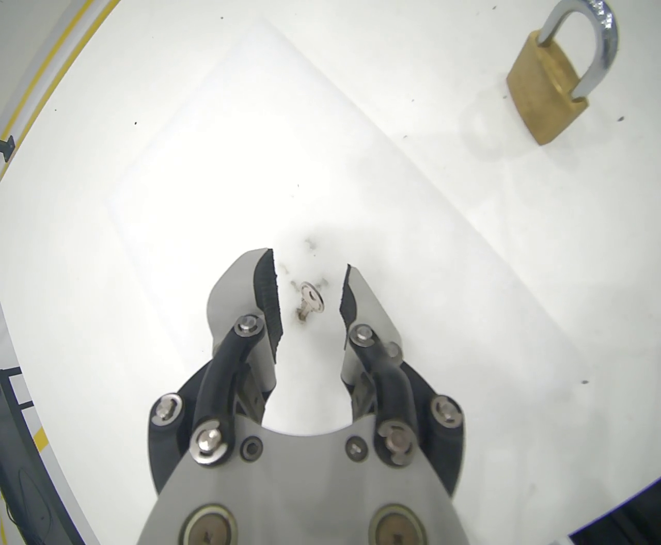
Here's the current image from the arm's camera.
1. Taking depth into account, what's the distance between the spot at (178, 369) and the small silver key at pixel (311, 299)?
~122 mm
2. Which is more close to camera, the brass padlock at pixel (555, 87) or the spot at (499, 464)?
the brass padlock at pixel (555, 87)
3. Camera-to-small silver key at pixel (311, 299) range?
~158 mm
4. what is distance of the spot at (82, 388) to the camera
~226 mm
